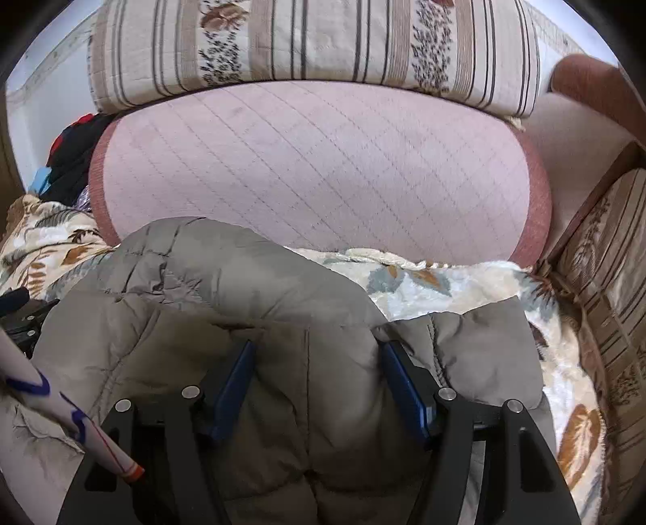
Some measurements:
Q1. Depth reading at the spot at pixel (334, 456)? Roughly is fine.
A1. 8 centimeters

Q2. Is the spot at pixel (246, 267) or the spot at pixel (160, 168) the nearer one?
A2. the spot at pixel (246, 267)

Q3. For the spot at pixel (220, 286) and the spot at pixel (376, 175), whose distance to the camera is larger?
A3. the spot at pixel (376, 175)

